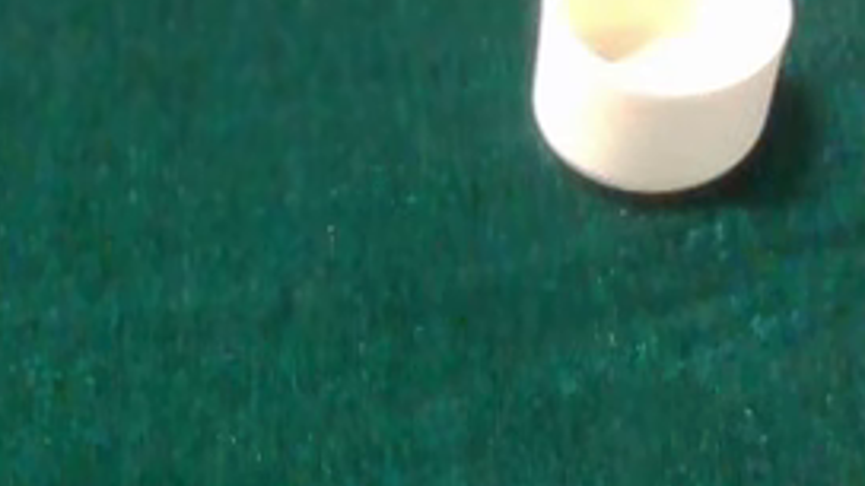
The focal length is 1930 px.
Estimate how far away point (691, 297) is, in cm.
44.9
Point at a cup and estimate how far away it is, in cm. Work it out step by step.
Location: (663, 11)
Endpoints: (543, 18), (770, 89)
Apparent span = √((770 − 543)² + (89 − 18)²) = 238 px
Physical span ≈ 5.4 cm
Depth = focal length × physical span ÷ apparent span = 1930 × 5.4 ÷ 238 = 43.8 cm
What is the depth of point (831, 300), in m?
0.445
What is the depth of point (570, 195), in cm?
46.9
